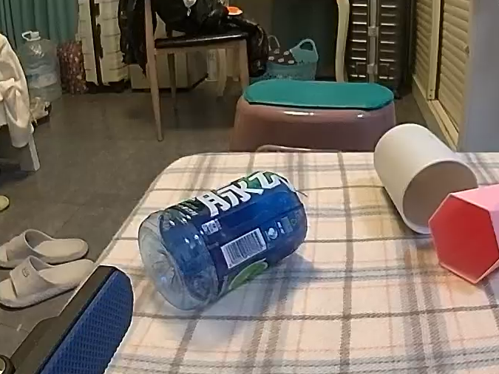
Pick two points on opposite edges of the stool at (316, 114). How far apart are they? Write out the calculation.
True size ≈ 31.6 cm
Edges: (235, 114), (395, 115)
Apparent size = sqrt((395 - 235)^2 + (115 - 114)^2) = 160 px
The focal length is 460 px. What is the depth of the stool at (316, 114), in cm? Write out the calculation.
Distance = focal length * true size / apparent size = 460 * 31.6 / 160 = 90.8 cm
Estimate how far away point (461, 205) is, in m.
0.312
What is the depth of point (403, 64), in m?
2.534
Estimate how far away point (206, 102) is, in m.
2.472
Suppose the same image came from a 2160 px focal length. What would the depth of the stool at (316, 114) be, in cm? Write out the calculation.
Distance = focal length * true size / apparent size = 2160 * 31.6 / 160 = 426.6 cm
